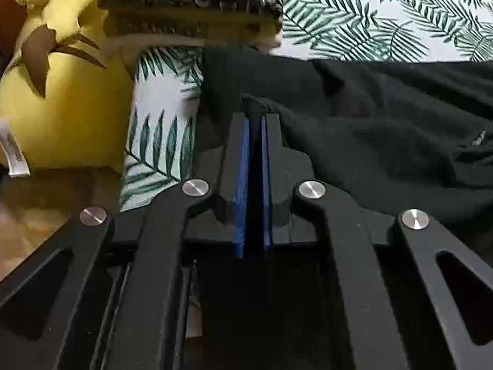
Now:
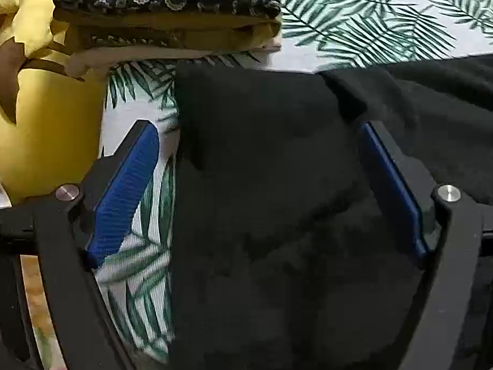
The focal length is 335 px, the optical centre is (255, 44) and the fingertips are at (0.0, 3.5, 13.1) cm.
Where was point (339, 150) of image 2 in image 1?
[322, 119]
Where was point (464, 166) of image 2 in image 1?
[425, 141]
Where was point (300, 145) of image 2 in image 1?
[294, 113]
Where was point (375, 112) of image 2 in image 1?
[353, 93]
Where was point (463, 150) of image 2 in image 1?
[425, 130]
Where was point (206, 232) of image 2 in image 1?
[217, 177]
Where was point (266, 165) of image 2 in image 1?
[267, 126]
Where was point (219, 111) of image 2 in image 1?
[234, 81]
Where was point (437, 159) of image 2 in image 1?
[400, 134]
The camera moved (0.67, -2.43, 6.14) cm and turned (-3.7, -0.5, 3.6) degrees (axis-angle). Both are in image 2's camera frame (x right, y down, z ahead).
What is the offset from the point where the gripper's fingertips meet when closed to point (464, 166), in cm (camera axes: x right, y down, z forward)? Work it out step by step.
In image 1: (425, 141)
Lens distortion: too large to triangulate
Depth: about 17.5 cm
Right of the camera: about 13.5 cm
Down from the camera: about 7.9 cm
From the fingertips = (right, down, depth) - fingertips = (13.5, 7.9, 17.5) - (0.0, 3.5, 13.1) = (13.5, 4.4, 4.4) cm
Between the fingers? no
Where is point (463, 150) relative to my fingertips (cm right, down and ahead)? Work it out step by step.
In image 1: (425, 130)
Lens distortion: too large to triangulate
Depth: about 18.8 cm
Right of the camera: about 14.2 cm
Down from the camera: about 7.3 cm
From the fingertips = (right, down, depth) - fingertips = (14.2, 7.3, 18.8) - (0.0, 3.5, 13.1) = (14.2, 3.8, 5.7) cm
Between the fingers? no
